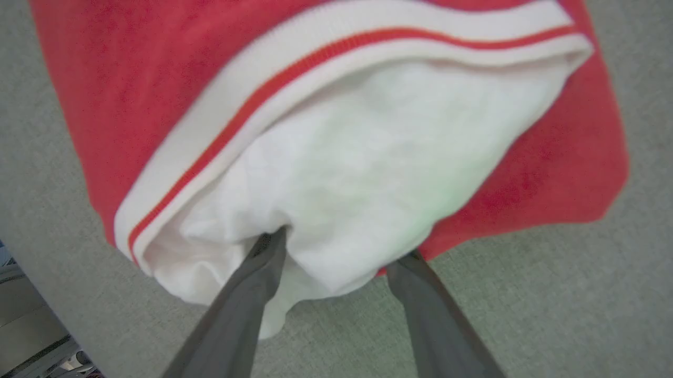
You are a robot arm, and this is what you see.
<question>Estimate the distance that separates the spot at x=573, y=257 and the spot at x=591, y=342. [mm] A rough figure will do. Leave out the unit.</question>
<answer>43</answer>
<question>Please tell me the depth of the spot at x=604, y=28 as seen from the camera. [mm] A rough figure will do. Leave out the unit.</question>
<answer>103</answer>
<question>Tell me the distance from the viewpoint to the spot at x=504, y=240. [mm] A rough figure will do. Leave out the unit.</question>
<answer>114</answer>
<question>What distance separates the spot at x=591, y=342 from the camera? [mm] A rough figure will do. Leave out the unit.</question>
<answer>114</answer>
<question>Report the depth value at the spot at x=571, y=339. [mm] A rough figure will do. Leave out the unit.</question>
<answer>115</answer>
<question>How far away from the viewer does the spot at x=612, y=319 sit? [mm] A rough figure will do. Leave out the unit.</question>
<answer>113</answer>
